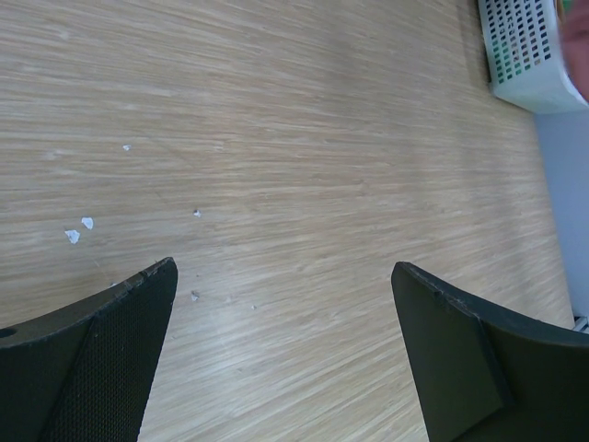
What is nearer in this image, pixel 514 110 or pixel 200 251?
pixel 200 251

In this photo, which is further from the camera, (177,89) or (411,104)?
(411,104)

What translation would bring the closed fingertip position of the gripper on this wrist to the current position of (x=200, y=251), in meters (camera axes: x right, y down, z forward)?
(-0.060, 0.001, 0.091)

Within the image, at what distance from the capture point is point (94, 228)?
203 millimetres

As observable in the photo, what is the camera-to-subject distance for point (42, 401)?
6.9 centimetres

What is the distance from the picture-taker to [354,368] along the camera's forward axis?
0.310m

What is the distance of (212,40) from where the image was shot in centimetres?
26.9

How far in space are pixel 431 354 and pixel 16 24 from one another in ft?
0.844

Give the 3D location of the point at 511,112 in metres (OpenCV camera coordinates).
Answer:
(0.371, -0.190, 0.615)

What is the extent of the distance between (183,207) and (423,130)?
31.7 centimetres

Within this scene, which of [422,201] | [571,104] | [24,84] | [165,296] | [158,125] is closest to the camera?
[165,296]

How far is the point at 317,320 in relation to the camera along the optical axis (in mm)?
293

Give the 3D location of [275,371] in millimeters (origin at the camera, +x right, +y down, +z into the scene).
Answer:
(-14, 108, 263)

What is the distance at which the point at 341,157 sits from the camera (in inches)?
13.31

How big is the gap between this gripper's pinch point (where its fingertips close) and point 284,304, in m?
0.134

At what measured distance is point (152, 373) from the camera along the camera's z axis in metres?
0.123

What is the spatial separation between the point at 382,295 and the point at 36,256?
27.5 cm

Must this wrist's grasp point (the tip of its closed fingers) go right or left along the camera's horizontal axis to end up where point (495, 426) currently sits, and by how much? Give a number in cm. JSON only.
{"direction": "right", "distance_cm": 4.8}

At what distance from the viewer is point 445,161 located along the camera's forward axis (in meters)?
0.455

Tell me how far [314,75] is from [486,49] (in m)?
0.402

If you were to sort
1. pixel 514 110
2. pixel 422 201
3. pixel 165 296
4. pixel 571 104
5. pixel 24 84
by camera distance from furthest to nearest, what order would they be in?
pixel 514 110 > pixel 571 104 > pixel 422 201 > pixel 24 84 > pixel 165 296

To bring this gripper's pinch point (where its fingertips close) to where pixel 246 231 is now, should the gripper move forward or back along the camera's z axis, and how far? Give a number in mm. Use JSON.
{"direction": "forward", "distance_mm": 115}

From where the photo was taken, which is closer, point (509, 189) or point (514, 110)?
point (509, 189)

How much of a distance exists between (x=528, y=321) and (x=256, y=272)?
0.199 meters

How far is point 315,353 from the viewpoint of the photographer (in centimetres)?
28.7

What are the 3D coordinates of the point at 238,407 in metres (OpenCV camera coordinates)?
(-0.038, 0.124, 0.241)

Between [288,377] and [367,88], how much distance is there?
290mm
